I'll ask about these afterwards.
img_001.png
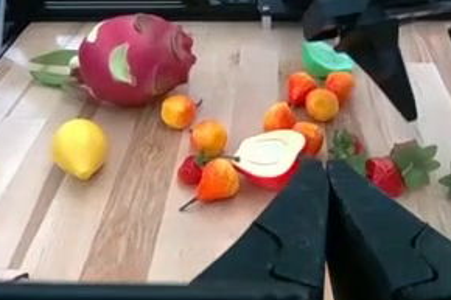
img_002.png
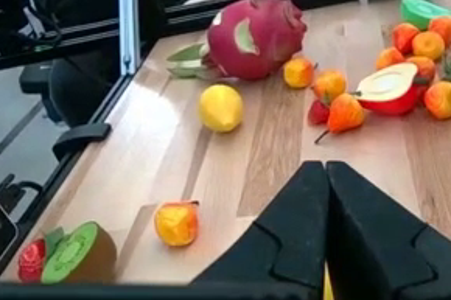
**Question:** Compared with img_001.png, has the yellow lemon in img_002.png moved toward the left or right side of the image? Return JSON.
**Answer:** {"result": "right"}

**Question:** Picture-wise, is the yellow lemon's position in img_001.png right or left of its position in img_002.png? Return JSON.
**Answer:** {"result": "left"}

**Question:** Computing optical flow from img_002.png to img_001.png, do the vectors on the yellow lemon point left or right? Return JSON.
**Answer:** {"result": "left"}

